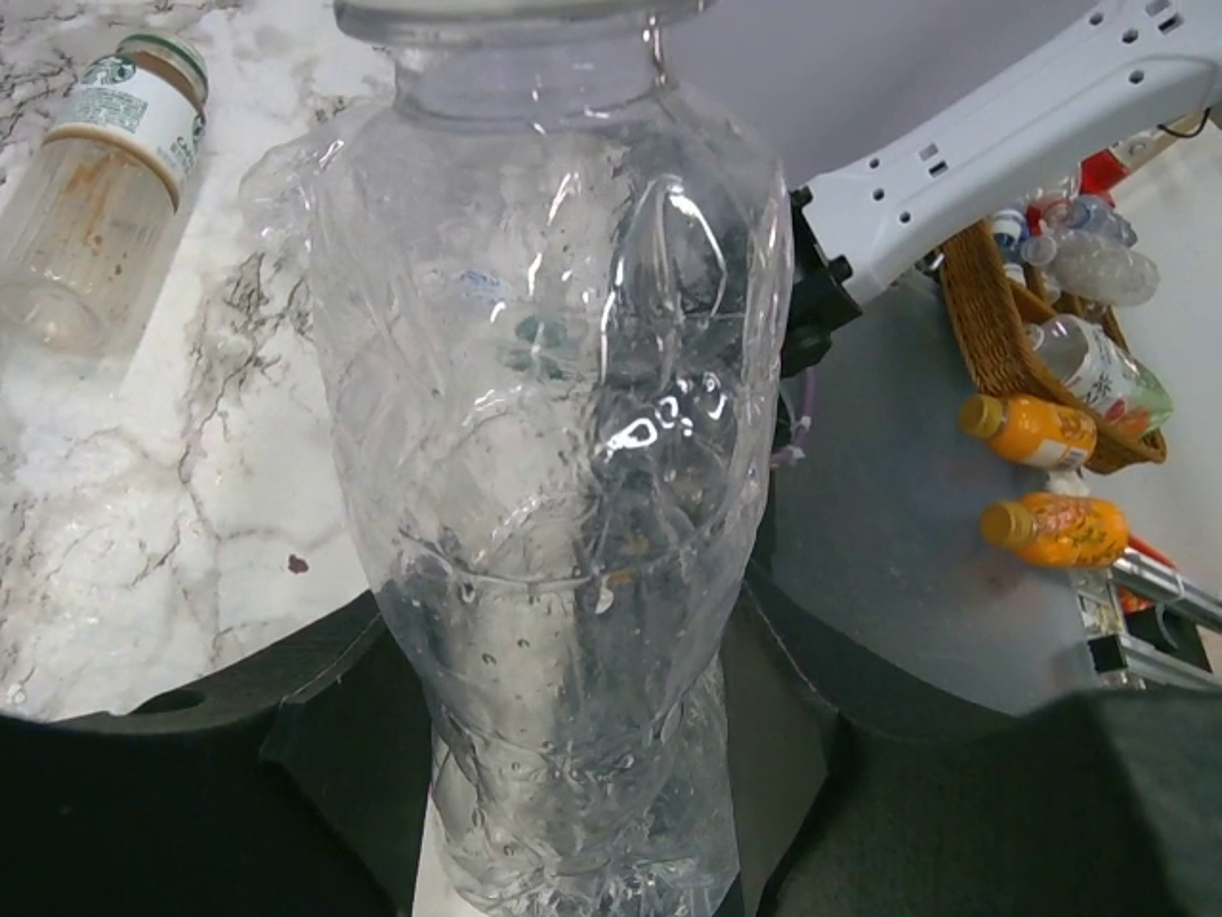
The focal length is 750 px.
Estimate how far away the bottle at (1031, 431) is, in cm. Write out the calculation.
Actual span ≈ 12.3 cm
Edges: (961, 414), (1093, 447)
Span in the image = √((1093 - 961)² + (447 - 414)²) = 136 px
Distance from the camera = focal length × actual span / span in the image = 750 × 12.3 / 136 = 67.8 cm
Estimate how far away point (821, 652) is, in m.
0.093
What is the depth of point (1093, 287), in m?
0.825
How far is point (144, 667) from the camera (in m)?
0.288
